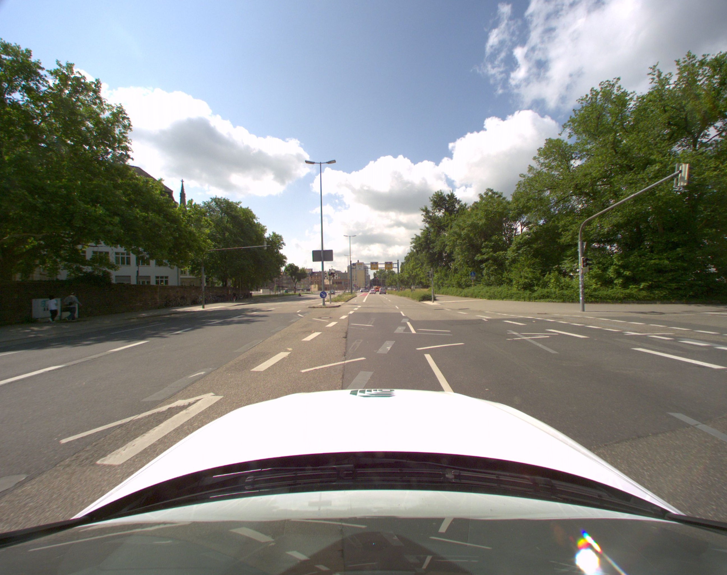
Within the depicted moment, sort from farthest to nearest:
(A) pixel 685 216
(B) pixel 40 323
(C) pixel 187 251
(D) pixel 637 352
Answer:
1. (C) pixel 187 251
2. (A) pixel 685 216
3. (B) pixel 40 323
4. (D) pixel 637 352

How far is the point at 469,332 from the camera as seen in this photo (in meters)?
8.93

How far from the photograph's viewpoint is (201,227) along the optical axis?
22823 mm

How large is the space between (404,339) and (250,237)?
4356cm

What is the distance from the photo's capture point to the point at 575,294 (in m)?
20.7

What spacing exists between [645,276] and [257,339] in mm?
25100

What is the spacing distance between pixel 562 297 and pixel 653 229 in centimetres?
745

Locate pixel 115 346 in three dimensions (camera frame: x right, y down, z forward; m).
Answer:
(-7.69, 1.82, 8.25)

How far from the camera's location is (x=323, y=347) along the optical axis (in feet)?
22.9

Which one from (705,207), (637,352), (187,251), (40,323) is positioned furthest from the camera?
(187,251)

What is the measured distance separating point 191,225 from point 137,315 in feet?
25.5

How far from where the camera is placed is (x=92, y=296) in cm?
1926

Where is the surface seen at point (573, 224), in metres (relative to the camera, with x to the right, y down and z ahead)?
(15.79, -4.67, 20.92)

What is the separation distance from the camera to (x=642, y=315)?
12569 millimetres

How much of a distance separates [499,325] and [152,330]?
47.5ft

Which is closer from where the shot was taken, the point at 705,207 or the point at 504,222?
the point at 705,207

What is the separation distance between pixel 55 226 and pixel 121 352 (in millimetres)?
11955

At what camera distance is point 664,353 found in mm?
5744

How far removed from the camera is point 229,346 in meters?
7.49

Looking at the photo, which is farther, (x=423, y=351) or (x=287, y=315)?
(x=287, y=315)

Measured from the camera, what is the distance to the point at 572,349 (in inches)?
247

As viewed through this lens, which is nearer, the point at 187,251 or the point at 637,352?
the point at 637,352

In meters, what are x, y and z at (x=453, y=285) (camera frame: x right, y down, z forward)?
(12.95, -0.13, 41.74)
